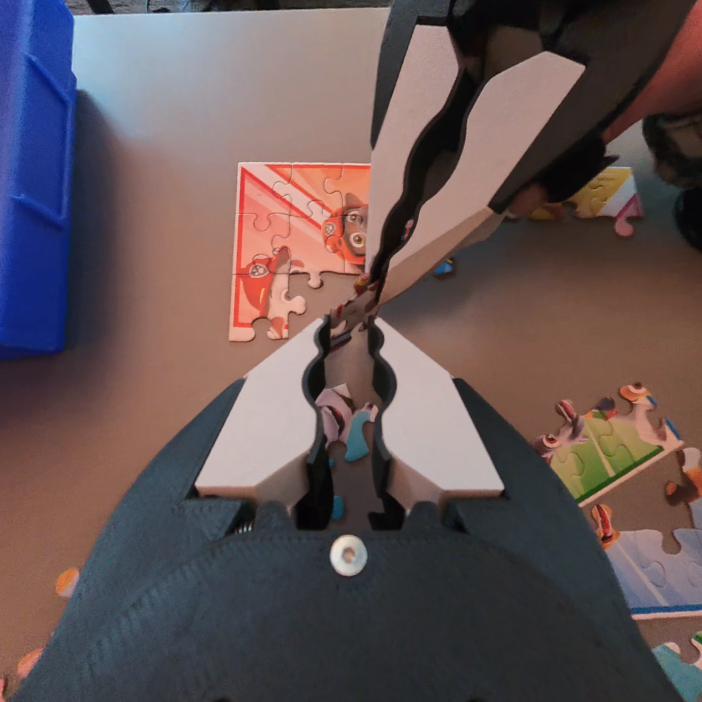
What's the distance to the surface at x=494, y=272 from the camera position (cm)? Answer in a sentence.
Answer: The depth of the surface at x=494, y=272 is 18.2 centimetres.
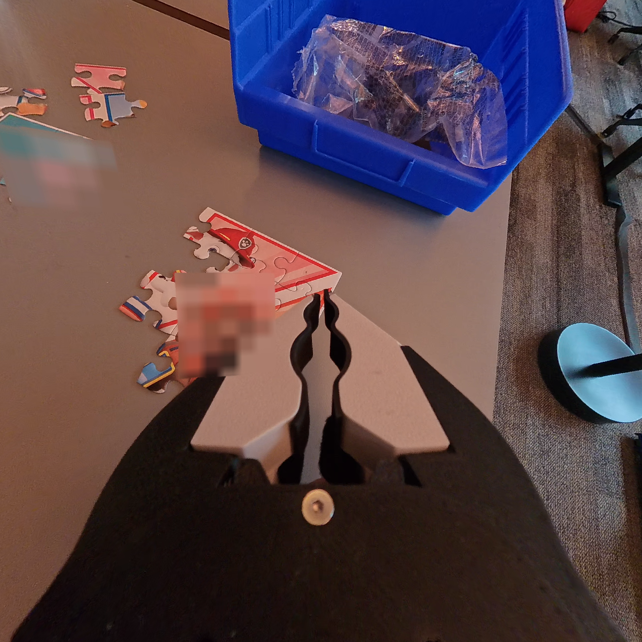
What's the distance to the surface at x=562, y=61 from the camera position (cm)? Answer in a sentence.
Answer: The depth of the surface at x=562, y=61 is 17.6 centimetres.
